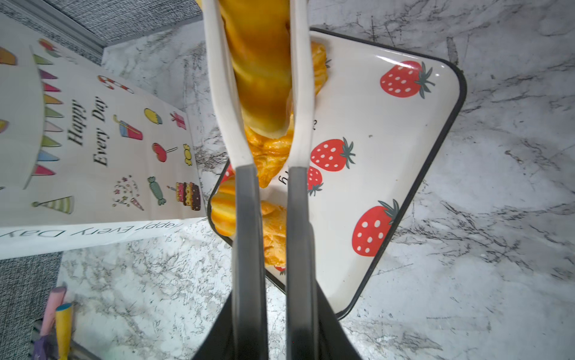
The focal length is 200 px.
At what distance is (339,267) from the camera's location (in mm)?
276

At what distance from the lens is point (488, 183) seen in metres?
0.233

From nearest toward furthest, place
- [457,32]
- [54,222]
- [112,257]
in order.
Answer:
1. [54,222]
2. [457,32]
3. [112,257]

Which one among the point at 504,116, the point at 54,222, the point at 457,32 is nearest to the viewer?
the point at 54,222

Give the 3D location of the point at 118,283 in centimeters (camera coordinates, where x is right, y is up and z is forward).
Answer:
(-34.7, -22.4, 43.5)

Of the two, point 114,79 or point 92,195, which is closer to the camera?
point 92,195

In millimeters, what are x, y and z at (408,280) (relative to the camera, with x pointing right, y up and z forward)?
(161, -124, 249)

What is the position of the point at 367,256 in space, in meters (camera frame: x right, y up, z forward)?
(0.114, -0.101, 0.259)

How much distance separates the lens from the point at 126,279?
427 mm

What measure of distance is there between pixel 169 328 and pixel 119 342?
0.464 ft

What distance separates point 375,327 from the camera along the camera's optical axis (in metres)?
0.255

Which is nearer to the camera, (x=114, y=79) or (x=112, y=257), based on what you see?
(x=114, y=79)

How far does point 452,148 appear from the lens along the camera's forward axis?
25.0cm

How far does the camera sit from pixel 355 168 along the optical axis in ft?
0.939

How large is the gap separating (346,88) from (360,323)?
1.004 ft

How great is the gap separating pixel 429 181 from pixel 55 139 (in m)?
0.413

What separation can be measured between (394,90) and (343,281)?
0.256 meters

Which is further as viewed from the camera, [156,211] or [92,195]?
[156,211]

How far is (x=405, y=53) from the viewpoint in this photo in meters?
0.271

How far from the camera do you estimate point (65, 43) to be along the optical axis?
1.847ft

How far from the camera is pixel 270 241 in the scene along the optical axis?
277 mm

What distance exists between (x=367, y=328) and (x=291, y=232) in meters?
0.273

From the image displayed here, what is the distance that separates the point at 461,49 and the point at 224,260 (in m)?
0.451
